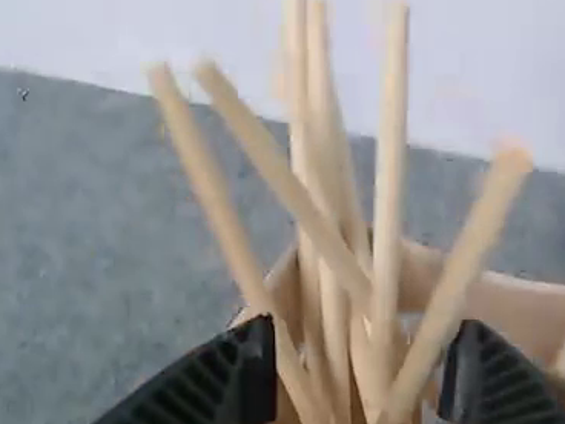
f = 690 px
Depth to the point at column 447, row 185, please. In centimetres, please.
41.4 cm.

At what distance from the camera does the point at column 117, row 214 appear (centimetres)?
Around 43.9 cm.

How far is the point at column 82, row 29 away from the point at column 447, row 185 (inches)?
Approximately 11.1 in.

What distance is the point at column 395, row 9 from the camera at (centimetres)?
Maybe 38.1 cm.

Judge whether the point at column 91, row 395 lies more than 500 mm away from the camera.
No.

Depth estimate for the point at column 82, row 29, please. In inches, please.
That's 19.8 in.

